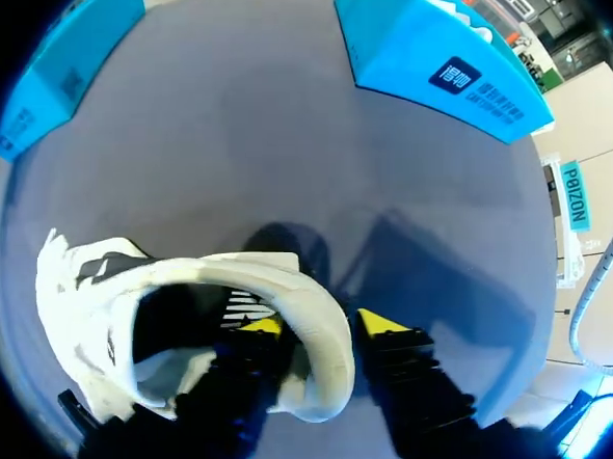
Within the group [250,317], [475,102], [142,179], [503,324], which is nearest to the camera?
[250,317]

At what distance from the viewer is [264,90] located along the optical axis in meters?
0.191

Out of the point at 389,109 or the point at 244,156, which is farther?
the point at 389,109

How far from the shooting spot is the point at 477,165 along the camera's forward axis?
0.793ft

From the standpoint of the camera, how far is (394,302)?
187 mm

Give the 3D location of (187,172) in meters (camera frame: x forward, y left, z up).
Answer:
(0.167, 0.105, 0.049)

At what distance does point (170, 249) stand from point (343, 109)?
0.701 ft

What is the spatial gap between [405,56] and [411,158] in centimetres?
11.7

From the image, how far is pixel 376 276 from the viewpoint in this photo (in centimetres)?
18.7

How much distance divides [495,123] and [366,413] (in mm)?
457

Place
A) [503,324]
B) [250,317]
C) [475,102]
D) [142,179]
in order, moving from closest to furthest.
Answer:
[250,317], [142,179], [475,102], [503,324]

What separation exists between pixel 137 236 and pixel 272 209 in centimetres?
12.7

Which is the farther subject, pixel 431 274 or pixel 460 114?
pixel 460 114

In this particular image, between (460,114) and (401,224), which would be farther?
(460,114)

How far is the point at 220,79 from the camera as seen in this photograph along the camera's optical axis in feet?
0.602

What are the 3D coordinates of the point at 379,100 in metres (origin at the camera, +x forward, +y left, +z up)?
(0.218, -0.084, 0.155)

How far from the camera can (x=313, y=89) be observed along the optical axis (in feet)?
0.662

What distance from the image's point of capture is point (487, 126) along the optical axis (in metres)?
0.243

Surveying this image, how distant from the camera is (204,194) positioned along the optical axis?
16.8cm

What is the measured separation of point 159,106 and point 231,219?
6.21 inches

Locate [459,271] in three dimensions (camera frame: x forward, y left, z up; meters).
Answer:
(0.208, -0.179, -0.050)

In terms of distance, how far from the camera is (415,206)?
0.205 meters

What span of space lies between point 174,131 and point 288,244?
157 millimetres
